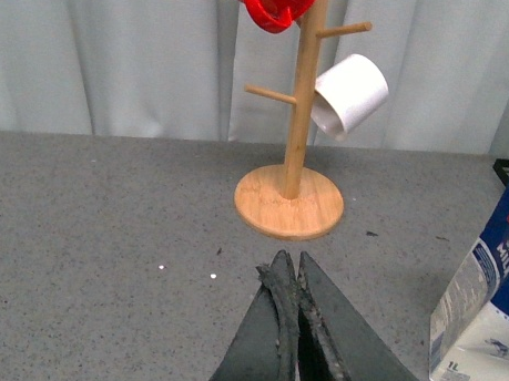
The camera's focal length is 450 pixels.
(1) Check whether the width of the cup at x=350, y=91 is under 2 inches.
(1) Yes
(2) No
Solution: 2
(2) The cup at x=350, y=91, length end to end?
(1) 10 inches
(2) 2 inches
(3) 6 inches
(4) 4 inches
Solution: 4
